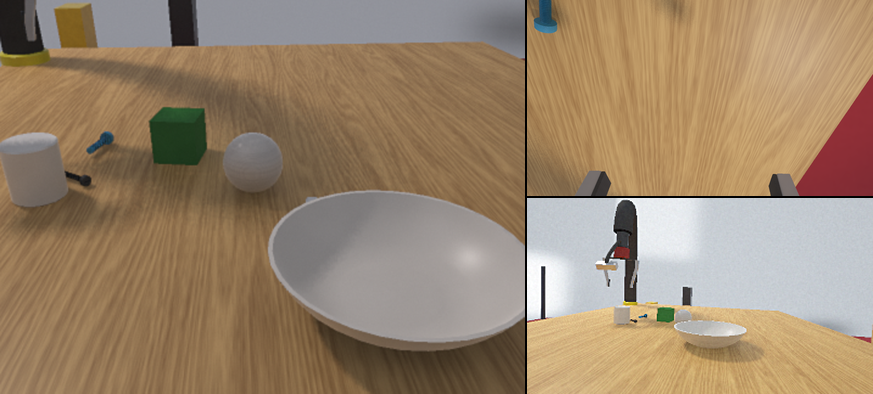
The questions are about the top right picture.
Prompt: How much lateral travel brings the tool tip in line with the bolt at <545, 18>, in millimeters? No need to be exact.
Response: Estimate: 117 mm to the left.

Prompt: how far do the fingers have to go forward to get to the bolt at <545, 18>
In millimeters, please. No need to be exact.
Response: 105 mm along the approach axis.

